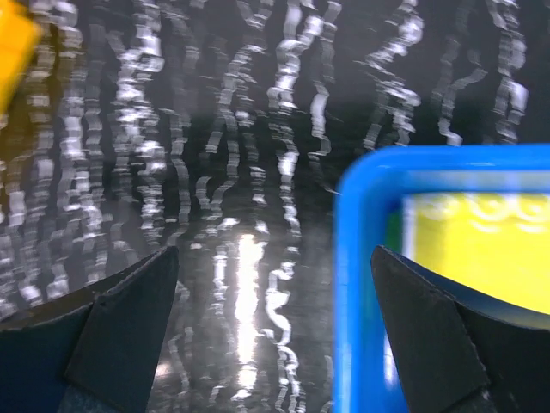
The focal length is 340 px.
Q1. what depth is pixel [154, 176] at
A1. 44.5 centimeters.

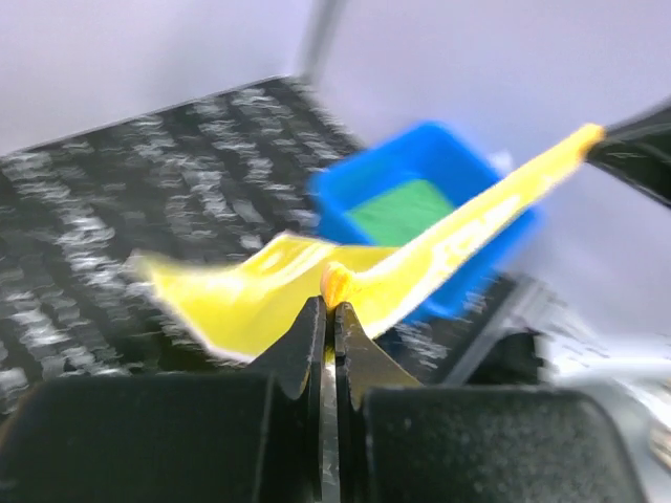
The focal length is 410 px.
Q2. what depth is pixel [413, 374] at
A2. 66.9 centimeters.

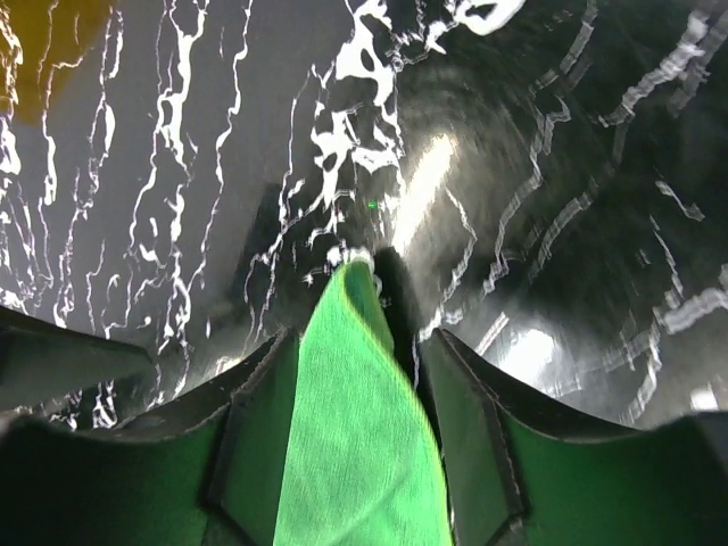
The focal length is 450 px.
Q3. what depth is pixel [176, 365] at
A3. 29.1 centimeters.

